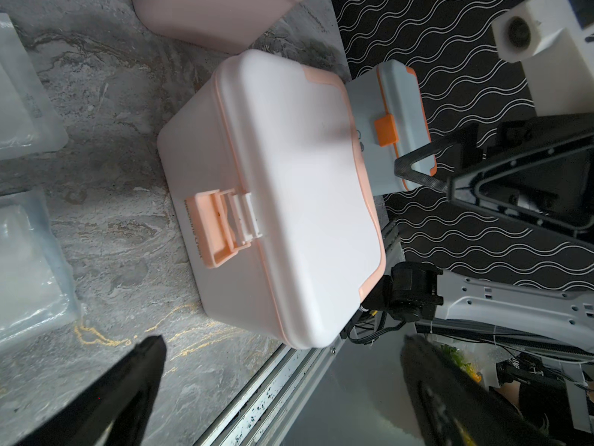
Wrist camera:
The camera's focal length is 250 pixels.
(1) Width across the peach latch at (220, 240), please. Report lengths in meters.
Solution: 0.042
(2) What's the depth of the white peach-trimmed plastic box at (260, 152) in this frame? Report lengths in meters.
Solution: 0.172
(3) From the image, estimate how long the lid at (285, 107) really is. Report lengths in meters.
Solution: 0.206
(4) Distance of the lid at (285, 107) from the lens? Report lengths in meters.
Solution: 0.192
